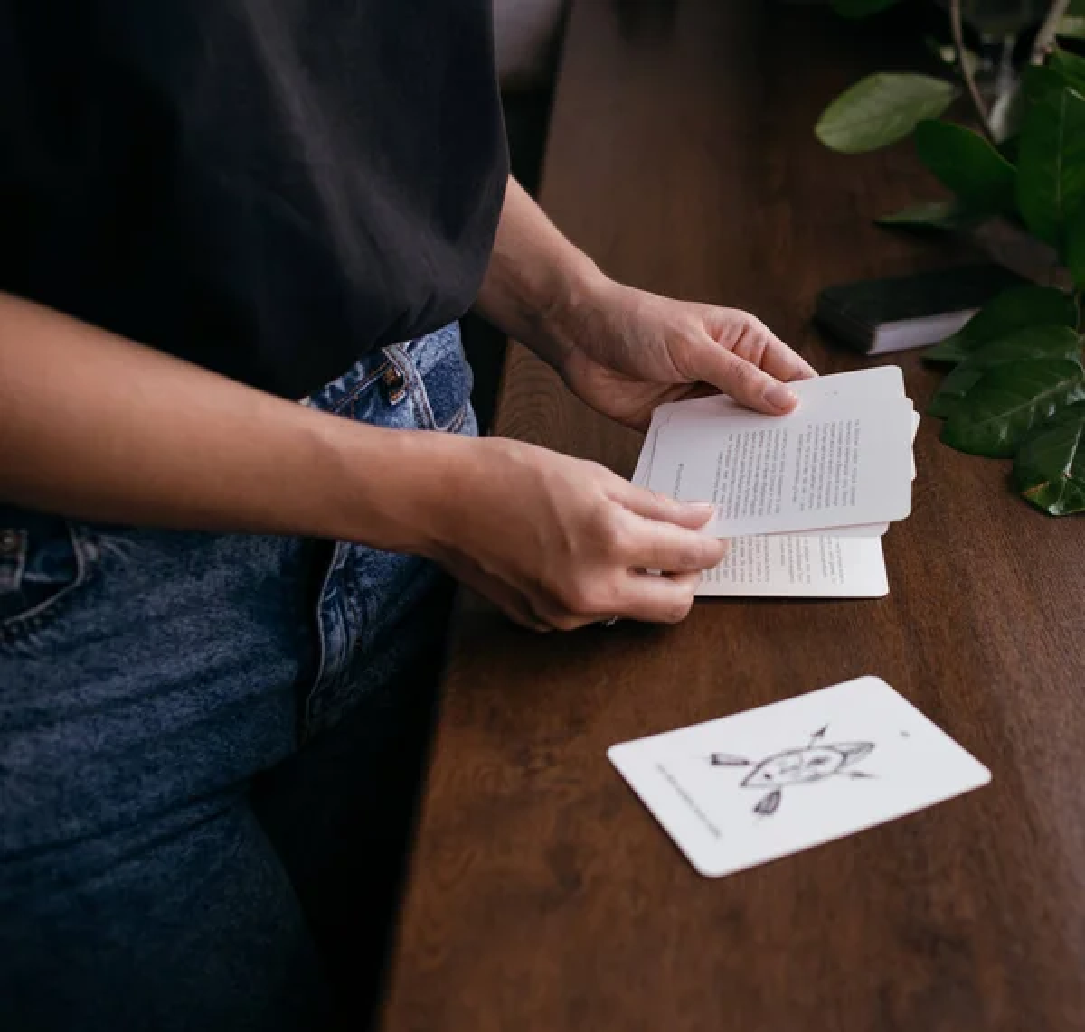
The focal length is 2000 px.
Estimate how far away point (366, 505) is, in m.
0.834
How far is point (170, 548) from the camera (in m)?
0.861
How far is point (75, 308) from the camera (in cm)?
80.9
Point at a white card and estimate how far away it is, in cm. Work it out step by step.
Position in the image: (796, 776)
Edge pixels: (641, 797), (973, 758)
Span in pixels = √((973 - 641)² + (797 - 758)²) = 334 px
True span ≈ 13.5 cm
Distance = focal length · true span / span in pixels = 2000 · 13.5 / 334 = 80.8 cm
